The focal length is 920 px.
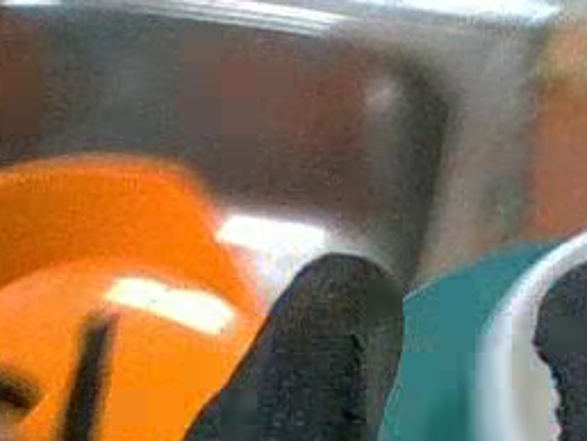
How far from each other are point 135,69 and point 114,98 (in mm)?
24

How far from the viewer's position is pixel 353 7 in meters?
0.558

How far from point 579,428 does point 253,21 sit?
0.489m

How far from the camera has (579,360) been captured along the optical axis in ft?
0.284

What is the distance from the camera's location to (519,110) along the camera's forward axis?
1.469 feet

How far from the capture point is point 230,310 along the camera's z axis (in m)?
0.496

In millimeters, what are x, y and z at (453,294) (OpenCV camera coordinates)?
(48, 22, 271)

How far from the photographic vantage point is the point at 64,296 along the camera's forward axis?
503mm

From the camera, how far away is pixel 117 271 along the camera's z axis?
0.513 m

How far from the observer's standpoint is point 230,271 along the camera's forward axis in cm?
49.9

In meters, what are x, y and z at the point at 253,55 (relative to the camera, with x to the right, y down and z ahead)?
(-0.023, -0.099, 0.557)

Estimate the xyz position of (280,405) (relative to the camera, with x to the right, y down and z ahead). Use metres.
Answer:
(-0.001, 0.014, 0.072)

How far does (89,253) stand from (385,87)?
185 millimetres

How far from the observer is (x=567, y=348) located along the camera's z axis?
90mm

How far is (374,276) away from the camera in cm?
10.0

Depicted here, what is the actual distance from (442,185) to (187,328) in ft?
0.564
